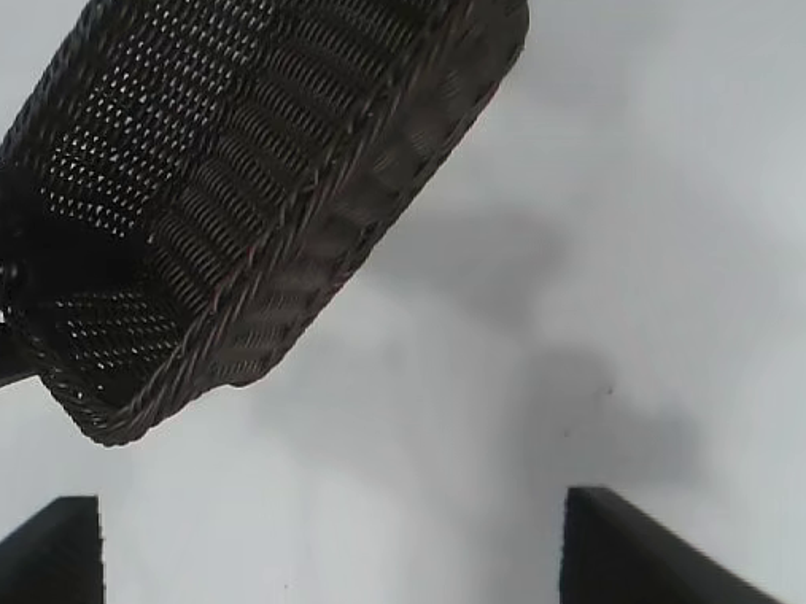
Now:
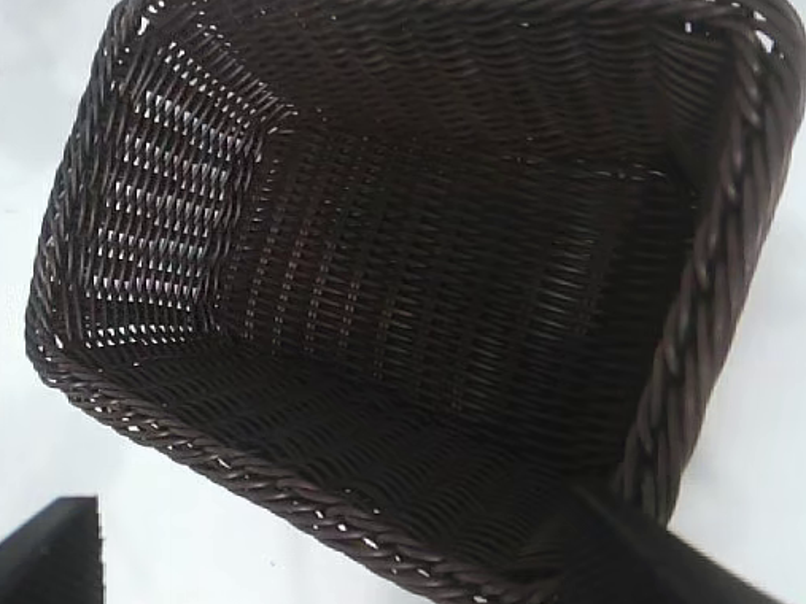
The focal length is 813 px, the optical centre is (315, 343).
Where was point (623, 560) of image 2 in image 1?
on the gripper
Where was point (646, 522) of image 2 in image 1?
on the gripper
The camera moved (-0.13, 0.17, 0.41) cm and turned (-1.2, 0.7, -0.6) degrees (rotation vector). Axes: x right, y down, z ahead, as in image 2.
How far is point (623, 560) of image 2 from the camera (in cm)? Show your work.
Match in image 1: it moves with the camera, so can't triangulate
Depth ≈ 9.9 cm
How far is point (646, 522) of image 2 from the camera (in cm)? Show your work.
Match in image 1: it moves with the camera, so can't triangulate
Depth ≈ 10.4 cm
